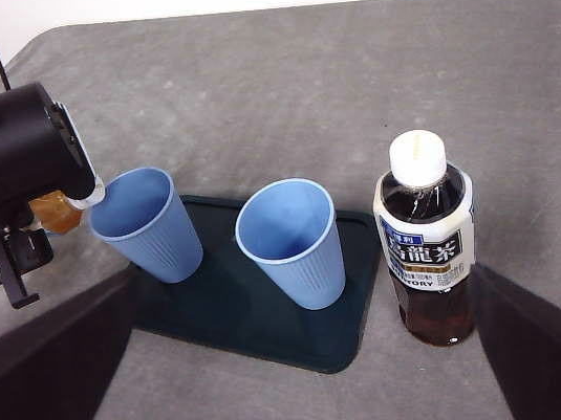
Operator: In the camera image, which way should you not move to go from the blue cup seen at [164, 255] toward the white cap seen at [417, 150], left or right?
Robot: left
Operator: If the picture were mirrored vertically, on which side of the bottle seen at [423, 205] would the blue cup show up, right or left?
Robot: left
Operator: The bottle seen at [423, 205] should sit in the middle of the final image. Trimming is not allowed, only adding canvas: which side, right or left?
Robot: right
